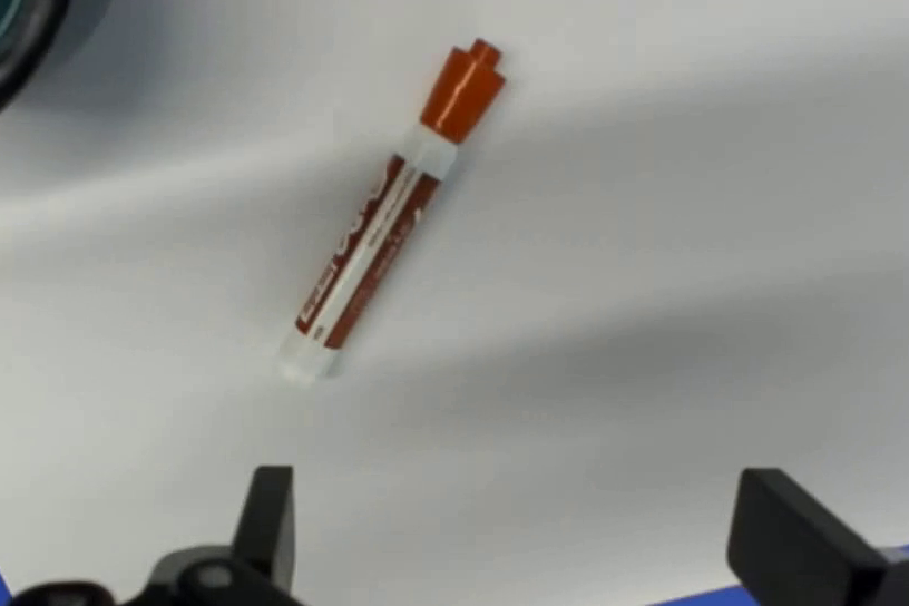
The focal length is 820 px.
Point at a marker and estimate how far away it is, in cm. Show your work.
Pixel: (387, 223)
Edge pixels: (295, 380), (491, 44)
Apparent span = √((491 - 295)² + (380 - 44)²) = 389 px
True span ≈ 12.6 cm
Distance = focal length · true span / apparent span = 820 · 12.6 / 389 = 26.6 cm
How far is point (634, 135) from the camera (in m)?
0.266
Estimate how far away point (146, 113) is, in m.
0.245
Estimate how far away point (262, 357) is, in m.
0.288
